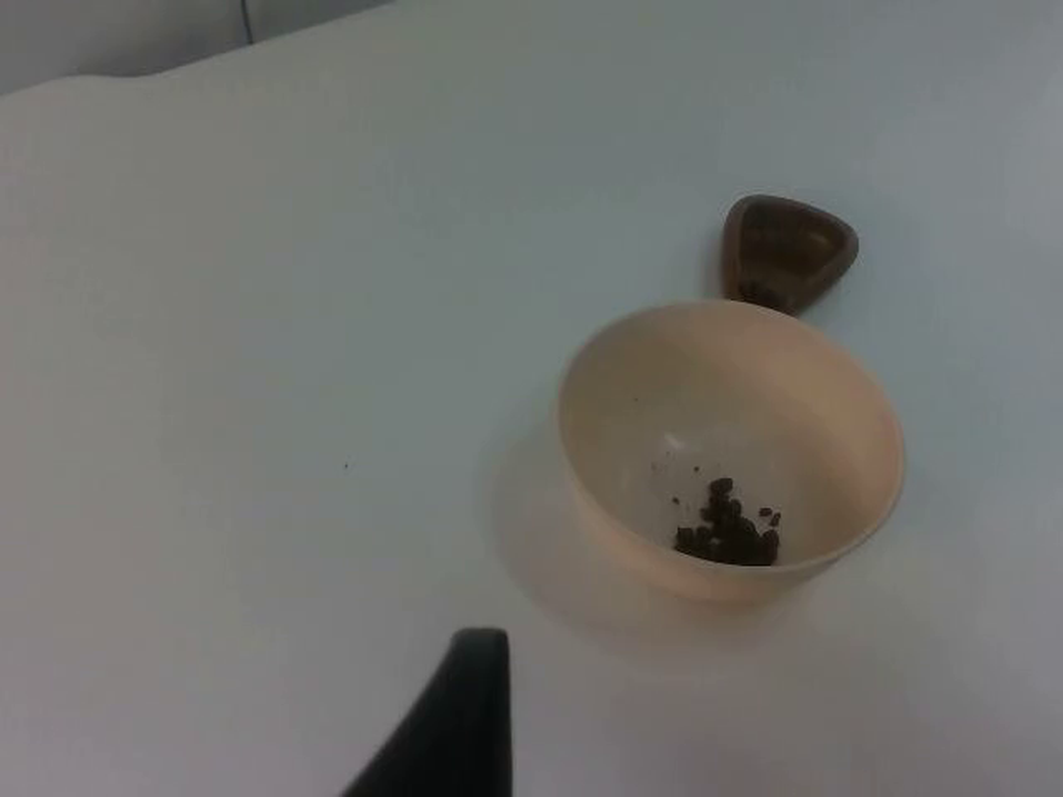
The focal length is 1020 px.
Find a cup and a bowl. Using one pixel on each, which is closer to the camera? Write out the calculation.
Cup: pixel (789, 249), depth ~ 58.3 cm
Bowl: pixel (731, 432), depth ~ 50.0 cm
Depths: 50.0 < 58.3
Closer: bowl
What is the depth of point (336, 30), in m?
0.742
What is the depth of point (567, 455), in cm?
40.9
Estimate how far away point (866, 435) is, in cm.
44.6
